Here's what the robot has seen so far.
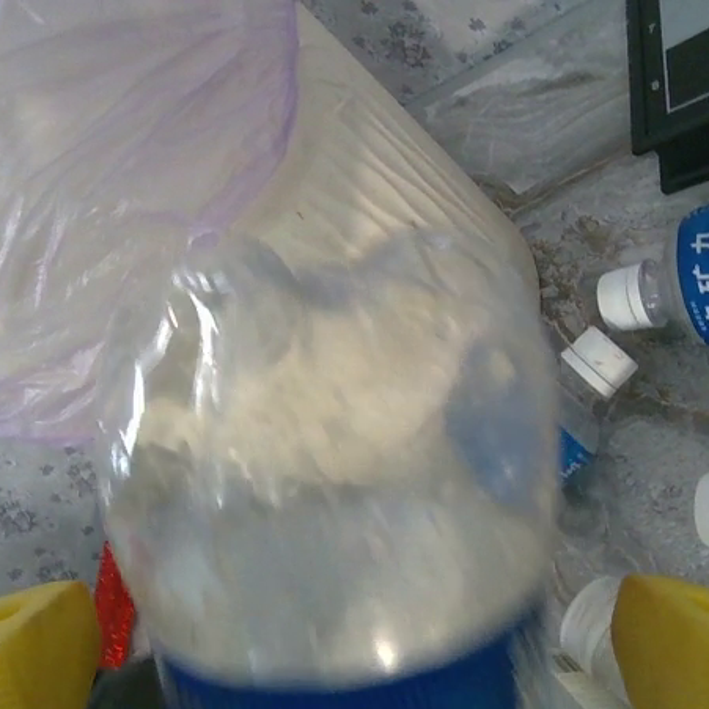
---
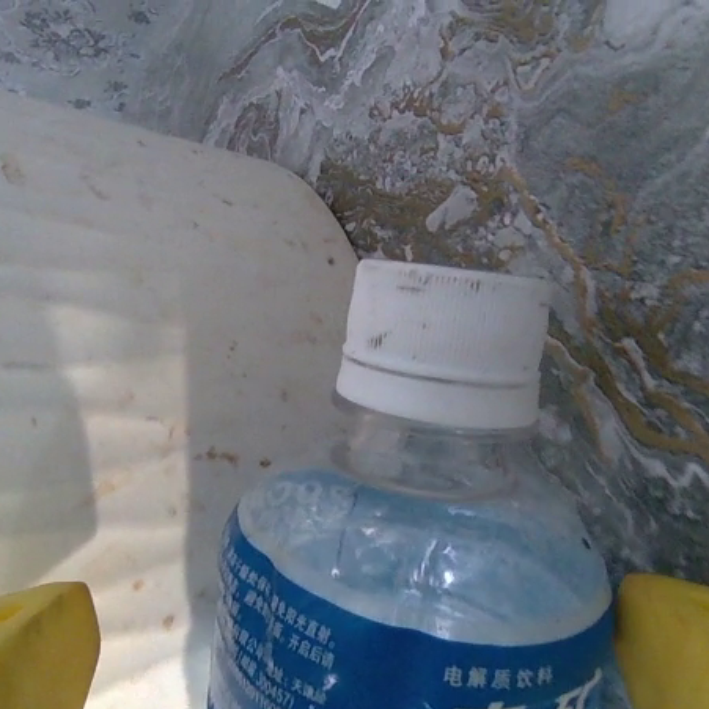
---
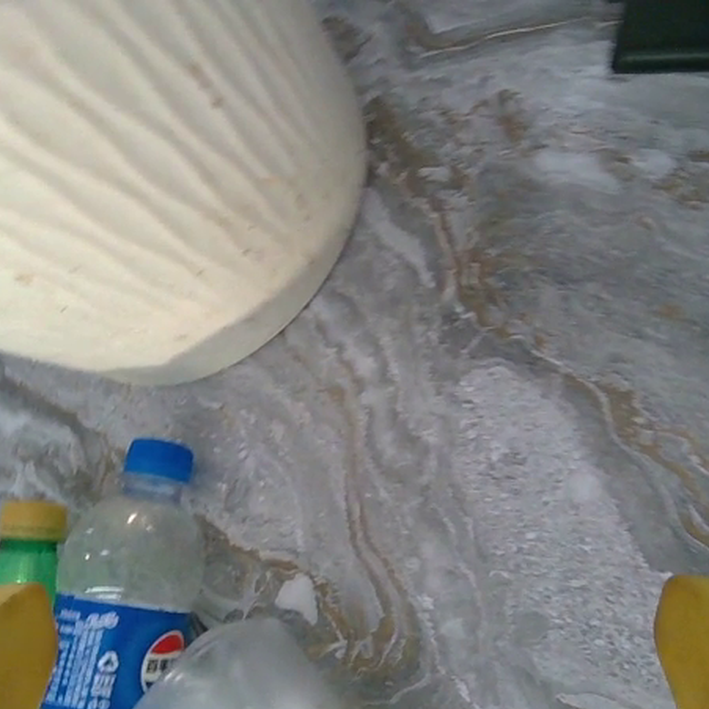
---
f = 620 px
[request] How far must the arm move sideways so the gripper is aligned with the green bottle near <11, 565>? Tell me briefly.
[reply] My estimate is 15.5 centimeters to the left.
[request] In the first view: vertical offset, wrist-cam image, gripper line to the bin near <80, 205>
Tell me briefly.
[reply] Should be 3.8 centimeters up.
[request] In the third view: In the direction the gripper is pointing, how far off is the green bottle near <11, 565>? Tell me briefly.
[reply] 14.7 centimeters more.
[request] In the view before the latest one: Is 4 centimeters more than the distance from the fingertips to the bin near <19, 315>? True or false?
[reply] False
